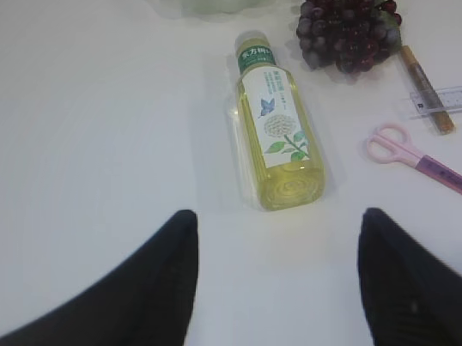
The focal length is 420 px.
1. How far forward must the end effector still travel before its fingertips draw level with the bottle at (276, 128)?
0.241 meters.
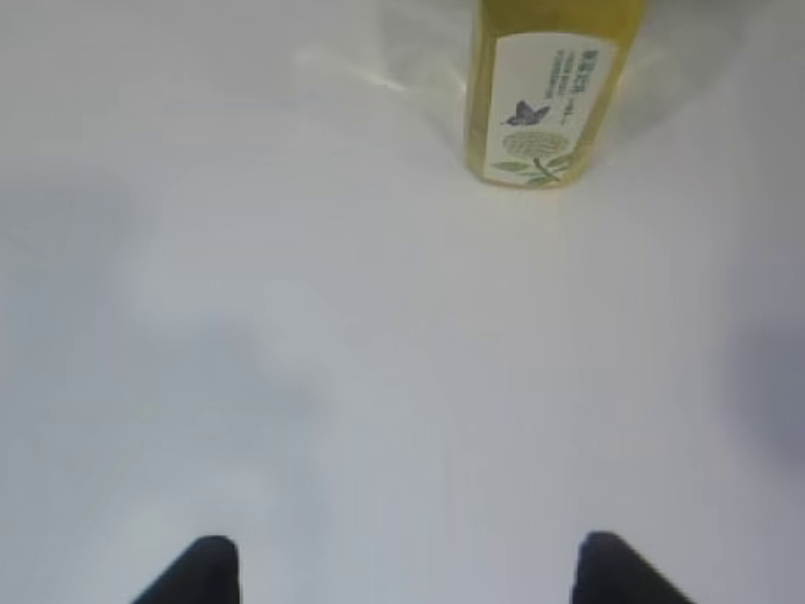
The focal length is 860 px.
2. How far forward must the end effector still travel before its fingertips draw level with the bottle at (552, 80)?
0.251 meters.
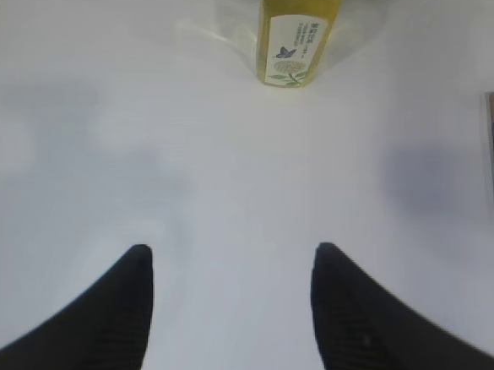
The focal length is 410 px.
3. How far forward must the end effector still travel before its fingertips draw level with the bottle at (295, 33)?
0.249 meters.
